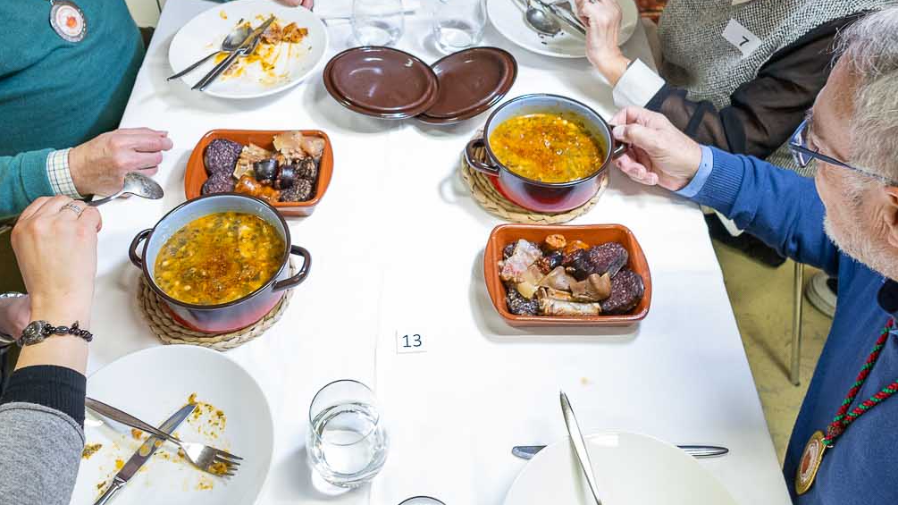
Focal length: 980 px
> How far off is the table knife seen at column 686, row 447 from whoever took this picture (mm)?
It's about 933 mm away.
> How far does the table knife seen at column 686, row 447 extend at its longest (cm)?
That's around 20.9 cm.
